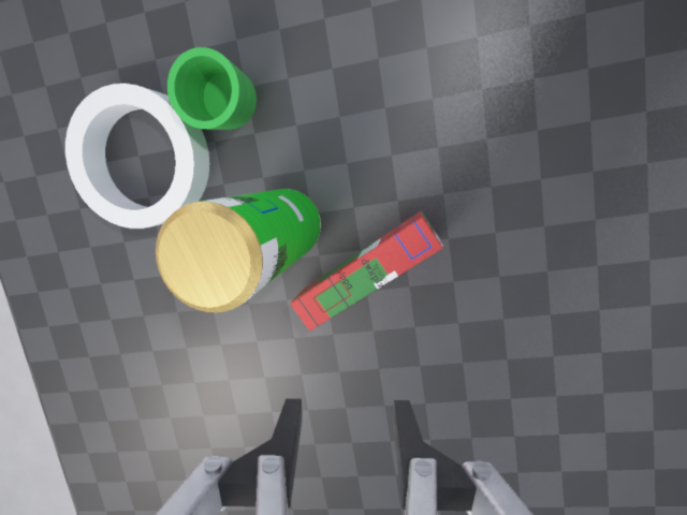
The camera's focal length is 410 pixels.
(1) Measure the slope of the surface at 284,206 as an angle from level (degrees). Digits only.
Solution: 90
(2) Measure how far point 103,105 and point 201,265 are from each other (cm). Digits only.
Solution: 19.0
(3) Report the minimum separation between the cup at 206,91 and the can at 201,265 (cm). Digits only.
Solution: 5.0
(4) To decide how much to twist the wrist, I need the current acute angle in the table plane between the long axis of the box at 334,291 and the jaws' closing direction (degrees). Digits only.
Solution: 36
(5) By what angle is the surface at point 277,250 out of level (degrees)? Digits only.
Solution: 90
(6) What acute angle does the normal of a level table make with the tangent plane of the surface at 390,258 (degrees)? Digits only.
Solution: 90
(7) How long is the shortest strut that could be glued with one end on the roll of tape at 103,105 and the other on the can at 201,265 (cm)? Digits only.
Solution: 4.5
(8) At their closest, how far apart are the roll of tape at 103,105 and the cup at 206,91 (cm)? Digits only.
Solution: 0.7
